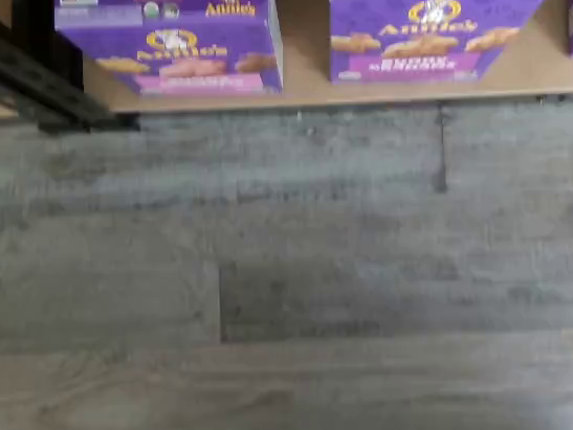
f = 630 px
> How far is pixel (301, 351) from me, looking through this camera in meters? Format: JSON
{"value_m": 0.646}
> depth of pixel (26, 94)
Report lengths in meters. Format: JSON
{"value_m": 0.545}
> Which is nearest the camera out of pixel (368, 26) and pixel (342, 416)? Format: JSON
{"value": "pixel (368, 26)"}
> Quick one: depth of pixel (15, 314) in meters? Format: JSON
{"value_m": 0.671}
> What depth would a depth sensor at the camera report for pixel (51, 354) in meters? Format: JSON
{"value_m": 0.665}
